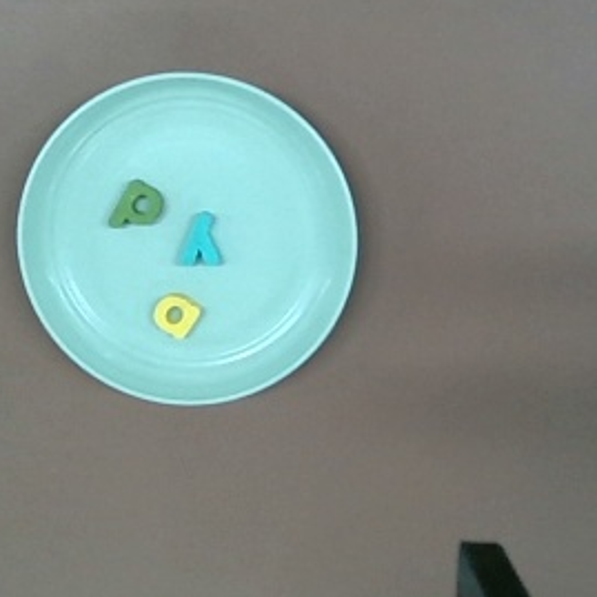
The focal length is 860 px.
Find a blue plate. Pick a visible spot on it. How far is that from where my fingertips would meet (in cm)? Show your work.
Where the fingertips would meet: at (213, 560), depth ≈ 16.4 cm
Blue plate: at (211, 143), depth ≈ 50.8 cm
Forward = object depth - fingertip depth = 50.8 - 16.4 = 34.4 cm
Right of the fingertips ≈ -2.3 cm
Down from the fingertips ≈ -12.1 cm
Distance = √(forward² + right² + down²) = √(34.4² + (-2.3)² + (-12.1)²) = 36.5 cm
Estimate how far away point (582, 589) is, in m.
0.57
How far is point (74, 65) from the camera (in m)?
0.51
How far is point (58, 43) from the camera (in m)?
0.51
